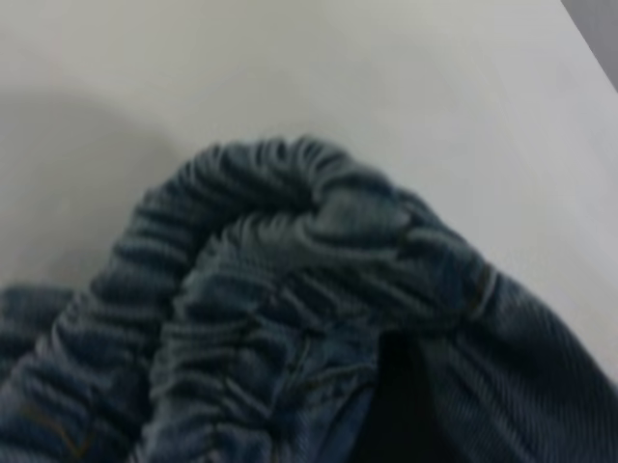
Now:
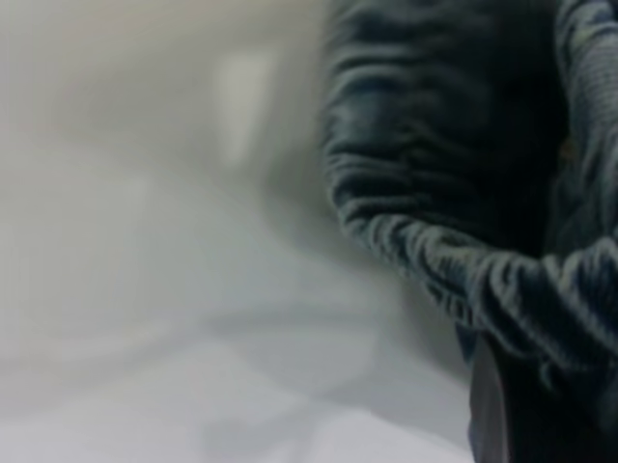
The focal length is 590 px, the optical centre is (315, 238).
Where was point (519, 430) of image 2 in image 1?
on the gripper
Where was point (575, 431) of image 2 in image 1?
on the gripper
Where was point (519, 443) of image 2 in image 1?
on the gripper
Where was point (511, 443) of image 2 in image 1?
on the gripper
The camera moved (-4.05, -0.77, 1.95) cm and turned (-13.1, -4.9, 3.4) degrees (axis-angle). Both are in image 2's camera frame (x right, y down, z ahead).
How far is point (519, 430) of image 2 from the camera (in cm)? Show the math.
In image 1: it moves with the camera, so can't triangulate
Depth: about 8.9 cm
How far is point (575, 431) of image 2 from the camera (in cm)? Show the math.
In image 1: it moves with the camera, so can't triangulate
Depth: about 9.2 cm
